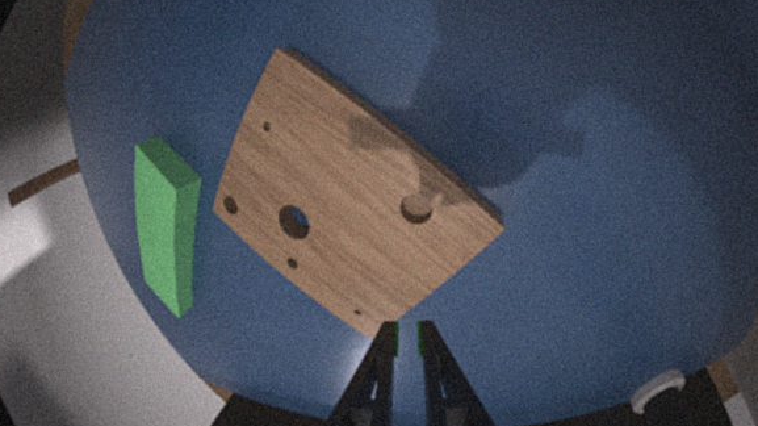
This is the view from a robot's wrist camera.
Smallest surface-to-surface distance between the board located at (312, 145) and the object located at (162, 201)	4.0 cm
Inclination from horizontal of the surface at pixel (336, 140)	0 deg
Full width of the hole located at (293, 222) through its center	2.8 cm
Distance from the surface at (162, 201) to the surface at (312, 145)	19.2 cm
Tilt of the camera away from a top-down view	29 deg
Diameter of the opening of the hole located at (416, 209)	2.0 cm
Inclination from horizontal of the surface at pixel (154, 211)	0 deg
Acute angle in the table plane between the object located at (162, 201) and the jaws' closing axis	55 deg
